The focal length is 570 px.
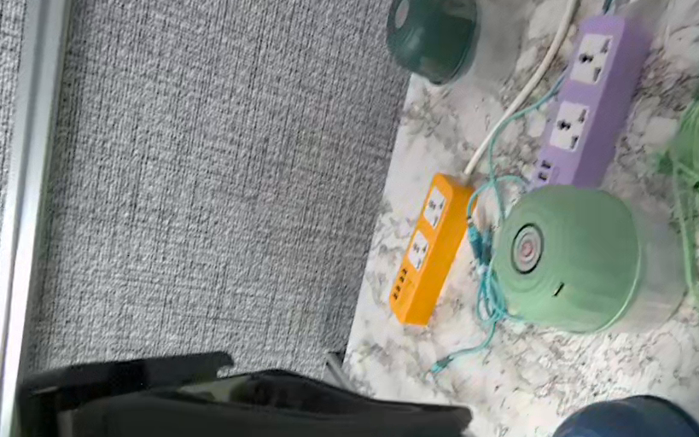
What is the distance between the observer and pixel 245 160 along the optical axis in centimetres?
82.2

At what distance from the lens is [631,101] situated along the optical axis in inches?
16.58

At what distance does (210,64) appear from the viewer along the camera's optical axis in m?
0.791

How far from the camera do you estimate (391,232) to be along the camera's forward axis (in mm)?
769

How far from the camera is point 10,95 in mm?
730

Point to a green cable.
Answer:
[684, 160]

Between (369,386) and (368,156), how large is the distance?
12.19 inches

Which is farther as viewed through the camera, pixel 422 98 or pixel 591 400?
pixel 422 98

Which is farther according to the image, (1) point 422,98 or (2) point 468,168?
(1) point 422,98

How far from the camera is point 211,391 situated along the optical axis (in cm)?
16.9

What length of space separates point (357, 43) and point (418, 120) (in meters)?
0.155

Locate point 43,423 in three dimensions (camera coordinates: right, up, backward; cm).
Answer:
(-7.1, -4.7, -15.3)

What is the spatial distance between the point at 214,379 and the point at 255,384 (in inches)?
0.70

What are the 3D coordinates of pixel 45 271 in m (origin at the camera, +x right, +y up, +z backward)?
(-0.345, -0.066, -0.781)

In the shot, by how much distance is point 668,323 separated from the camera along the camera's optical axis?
351mm

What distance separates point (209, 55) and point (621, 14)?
0.509m

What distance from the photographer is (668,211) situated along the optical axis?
1.215ft

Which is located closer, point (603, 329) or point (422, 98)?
point (603, 329)
